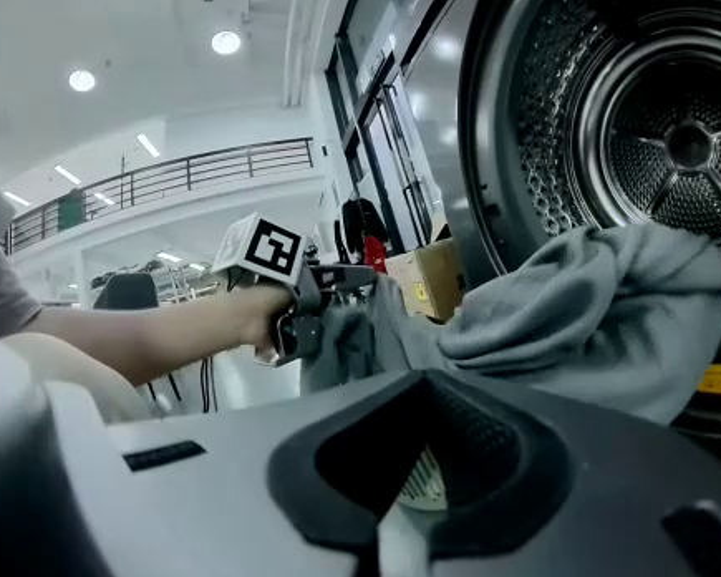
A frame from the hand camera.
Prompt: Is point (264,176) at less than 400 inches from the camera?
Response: Yes

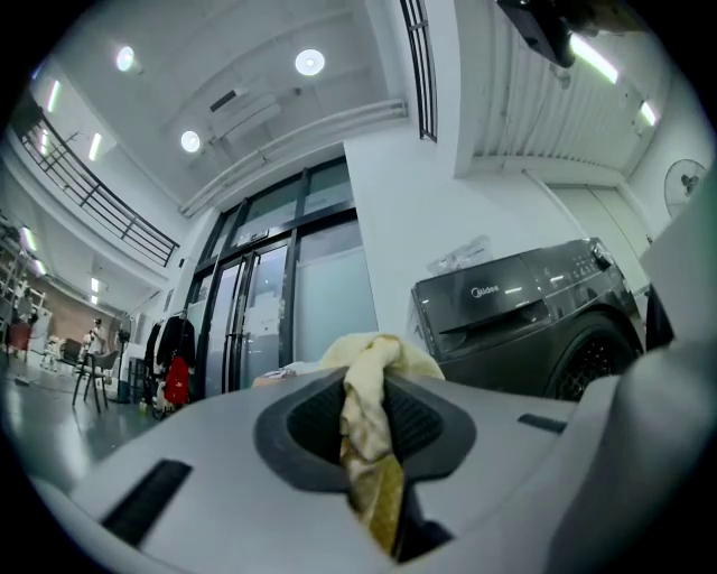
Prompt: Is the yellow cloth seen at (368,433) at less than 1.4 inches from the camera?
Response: No

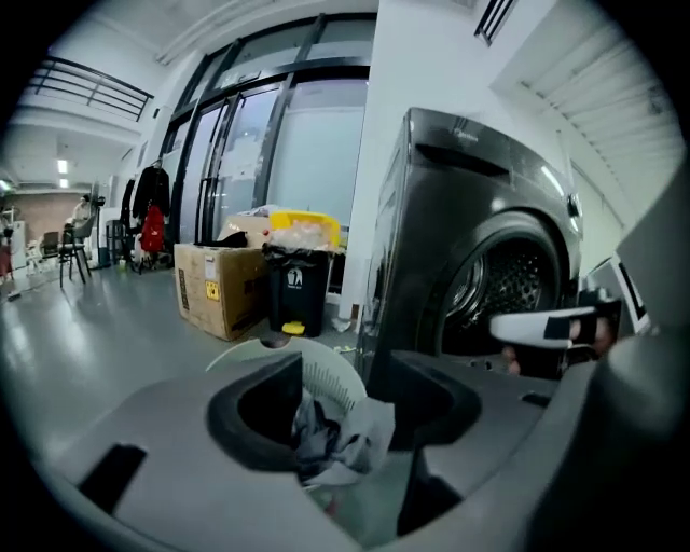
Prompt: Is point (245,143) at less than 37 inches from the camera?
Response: No

